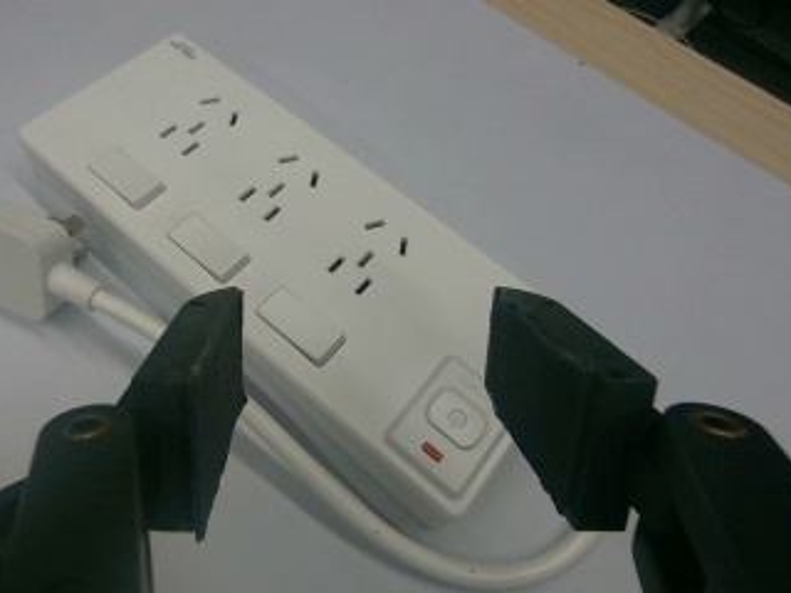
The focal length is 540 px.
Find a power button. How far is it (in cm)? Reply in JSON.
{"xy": [456, 416], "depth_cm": 16.9}
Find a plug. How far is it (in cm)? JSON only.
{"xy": [16, 243], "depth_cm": 17.5}
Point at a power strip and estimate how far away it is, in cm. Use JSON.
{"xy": [216, 189], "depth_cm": 20.4}
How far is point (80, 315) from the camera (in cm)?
20.3
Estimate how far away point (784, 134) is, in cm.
30.1
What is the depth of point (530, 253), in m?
0.233
